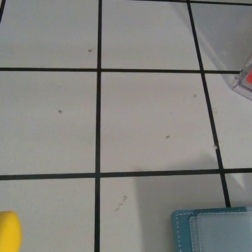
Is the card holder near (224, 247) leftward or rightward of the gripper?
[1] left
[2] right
[2]
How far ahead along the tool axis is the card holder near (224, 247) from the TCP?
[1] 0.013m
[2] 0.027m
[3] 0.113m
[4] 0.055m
[4]
